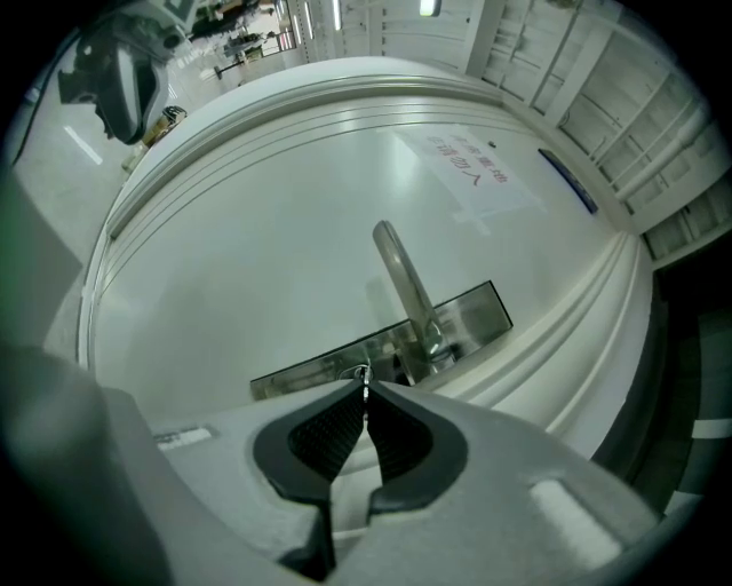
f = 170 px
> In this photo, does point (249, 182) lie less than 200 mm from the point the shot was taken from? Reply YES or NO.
NO
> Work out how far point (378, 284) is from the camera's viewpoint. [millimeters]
210 mm
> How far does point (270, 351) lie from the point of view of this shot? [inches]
7.4 in
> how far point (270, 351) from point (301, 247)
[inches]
5.6 in
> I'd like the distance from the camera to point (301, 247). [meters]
0.228 m
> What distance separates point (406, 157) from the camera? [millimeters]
281 mm
